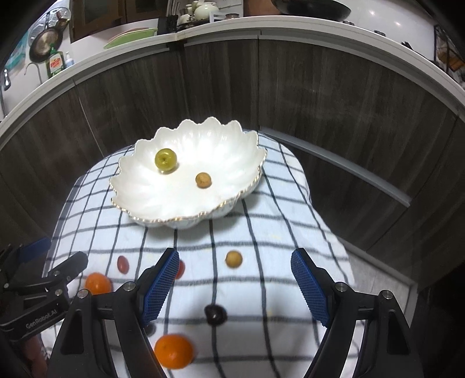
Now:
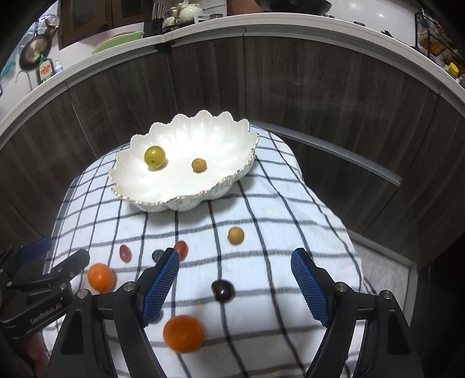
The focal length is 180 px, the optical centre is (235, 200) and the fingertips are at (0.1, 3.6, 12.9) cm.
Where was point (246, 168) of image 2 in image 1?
[251, 188]
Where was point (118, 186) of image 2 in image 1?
[118, 195]
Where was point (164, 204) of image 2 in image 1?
[162, 223]
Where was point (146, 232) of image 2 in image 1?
[145, 244]
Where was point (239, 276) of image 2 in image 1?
[233, 301]
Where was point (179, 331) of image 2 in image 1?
[170, 348]
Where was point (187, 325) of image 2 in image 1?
[178, 343]
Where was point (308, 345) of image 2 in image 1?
[293, 372]
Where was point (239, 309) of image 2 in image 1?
[229, 333]
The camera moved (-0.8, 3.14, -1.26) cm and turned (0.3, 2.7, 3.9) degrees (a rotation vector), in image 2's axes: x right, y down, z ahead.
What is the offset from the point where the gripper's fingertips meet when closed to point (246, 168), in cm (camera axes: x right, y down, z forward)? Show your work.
In image 1: (251, 188)
Lens distortion: small
Without the rotation = (251, 188) rotated by (-0.3, -2.7, -3.9) degrees = (242, 188)
Disparity in y = 188 - 168 = 20 px
Pixels from centre = 188 - 200 = -12 px
Depth = (focal length · move down - pixels from centre · move ahead) / disparity = (180 · 3.14 - (-12) · (-1.26)) / 20 = (565.2 - 15.12) / 20 = 550.08 / 20 = 27.5 cm
Right of the camera = (x - centre x) · depth / focal length = (246 - 235) · 27.5 / 180 = 1.7 cm
Down from the camera = (y - centre y) · depth / focal length = (168 - 200) · 27.5 / 180 = -4.9 cm
From the fingertips = (right, down, depth) - fingertips = (1.7, -4.9, 27.5) - (0.1, 3.6, 12.9) = (1.6, -8.5, 14.6) cm
Is that point where the fingertips would close? no
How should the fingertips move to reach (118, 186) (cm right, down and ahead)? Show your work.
In image 1: (118, 195)
Lens distortion: too large to triangulate
Depth by eye ≈ 25.9 cm
Right of the camera ≈ -19.9 cm
Down from the camera ≈ -2.4 cm
From the fingertips = (right, down, depth) - fingertips = (-19.9, -2.4, 25.9) - (0.1, 3.6, 12.9) = (-20.0, -6.0, 13.0) cm
Is that point where the fingertips would close? no
